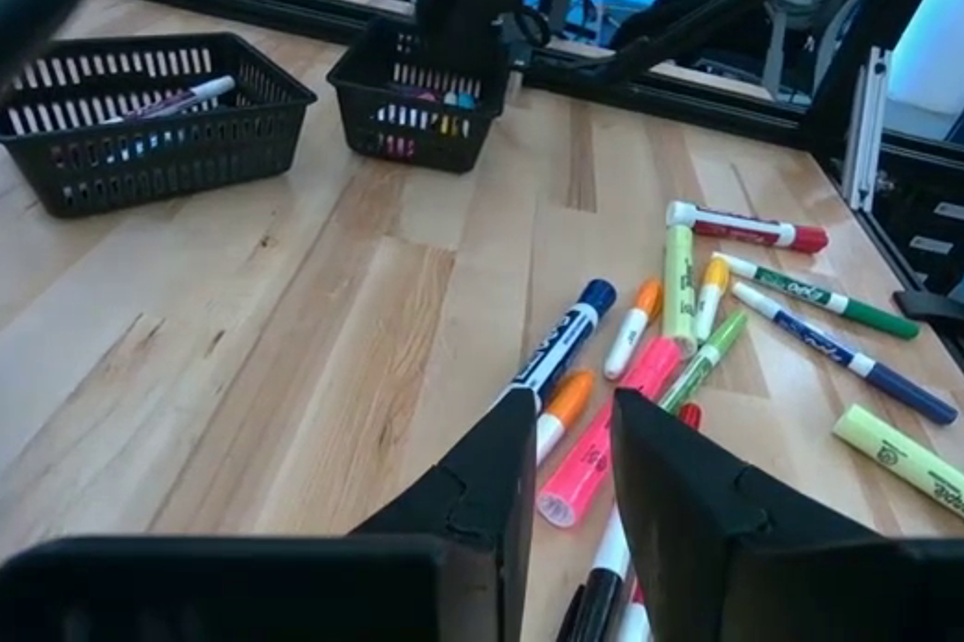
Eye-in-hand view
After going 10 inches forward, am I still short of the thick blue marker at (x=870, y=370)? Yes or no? No.
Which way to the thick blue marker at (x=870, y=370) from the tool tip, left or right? Right.
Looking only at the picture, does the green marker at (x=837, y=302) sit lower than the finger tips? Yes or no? No.
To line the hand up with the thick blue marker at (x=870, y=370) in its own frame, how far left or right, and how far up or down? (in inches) Right: 7.2 inches, then down: 3.4 inches.
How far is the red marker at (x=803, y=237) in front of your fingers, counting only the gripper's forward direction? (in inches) 12.8 inches.
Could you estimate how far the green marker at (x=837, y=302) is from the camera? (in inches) 14.9 inches.
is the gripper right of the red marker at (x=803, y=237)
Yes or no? No.
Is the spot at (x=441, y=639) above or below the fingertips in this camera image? Below.
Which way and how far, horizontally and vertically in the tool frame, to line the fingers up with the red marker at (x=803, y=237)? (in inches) Right: 7.5 inches, then down: 1.5 inches.
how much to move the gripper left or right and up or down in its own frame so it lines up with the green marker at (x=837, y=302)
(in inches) Right: 7.4 inches, then down: 2.6 inches.
